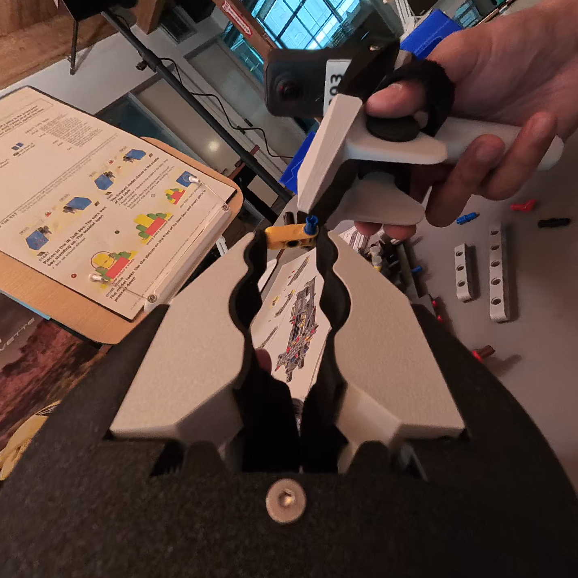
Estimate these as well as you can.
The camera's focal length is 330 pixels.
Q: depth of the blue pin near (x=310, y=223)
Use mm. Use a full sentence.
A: Measured from the camera, the blue pin near (x=310, y=223) is 137mm away.
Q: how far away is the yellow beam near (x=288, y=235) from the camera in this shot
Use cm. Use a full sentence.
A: Along the camera's viewing axis, the yellow beam near (x=288, y=235) is 14.1cm out.
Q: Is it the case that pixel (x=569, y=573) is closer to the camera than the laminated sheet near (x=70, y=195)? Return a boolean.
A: True
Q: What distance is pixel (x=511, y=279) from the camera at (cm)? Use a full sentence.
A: Pixel (x=511, y=279) has a depth from the camera of 20.7cm.
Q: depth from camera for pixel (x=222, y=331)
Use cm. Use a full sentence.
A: From where the picture was taken, pixel (x=222, y=331) is about 8.6cm away.
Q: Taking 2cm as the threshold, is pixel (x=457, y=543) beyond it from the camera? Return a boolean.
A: True
